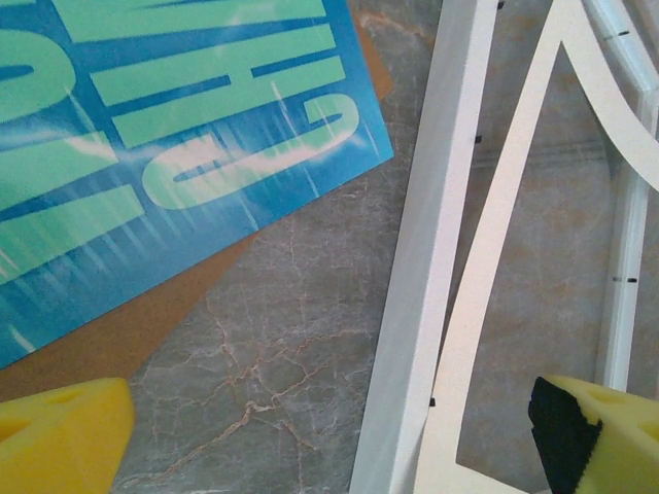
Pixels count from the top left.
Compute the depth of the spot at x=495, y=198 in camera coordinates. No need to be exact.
About 24 cm.
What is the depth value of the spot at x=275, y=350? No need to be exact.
About 17 cm.
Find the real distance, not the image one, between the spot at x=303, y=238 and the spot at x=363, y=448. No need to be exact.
About 11 cm.
